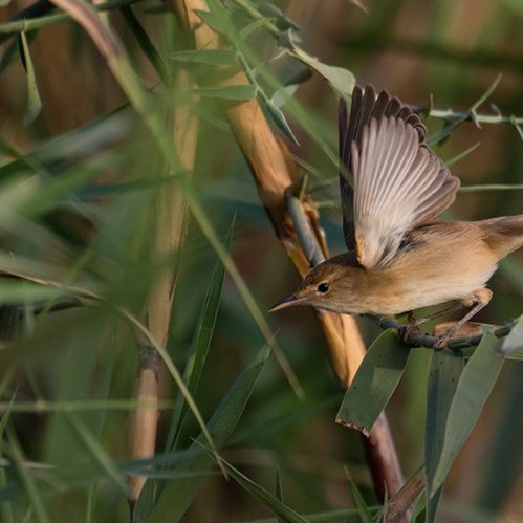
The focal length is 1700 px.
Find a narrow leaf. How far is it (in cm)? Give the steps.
Position in the image: (198, 354)
Opposite edges: (173, 449), (232, 226)
Span in pixels = sqrt((232 - 173)^2 + (449 - 226)^2) = 231 px
Physical span: about 7.7 cm
Depth = focal length * physical span / span in pixels = 1700 * 7.7 / 231 = 56.7 cm
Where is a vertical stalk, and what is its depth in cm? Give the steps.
Position in the image: (162, 285)
Opposite edges: (131, 505), (188, 78)
Span in pixels = sqrt((188 - 131)^2 + (505 - 78)^2) = 431 px
Physical span: about 15.2 cm
Depth = focal length * physical span / span in pixels = 1700 * 15.2 / 431 = 60.0 cm
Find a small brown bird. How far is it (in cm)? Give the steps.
Position in the image: (409, 224)
Opposite edges: (340, 177), (491, 275)
Span in pixels = sqrt((491 - 340)^2 + (275 - 177)^2) = 180 px
Physical span: about 6.7 cm
Depth = focal length * physical span / span in pixels = 1700 * 6.7 / 180 = 63.3 cm
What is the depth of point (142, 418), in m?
0.619
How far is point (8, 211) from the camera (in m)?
0.517
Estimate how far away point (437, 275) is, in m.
0.667
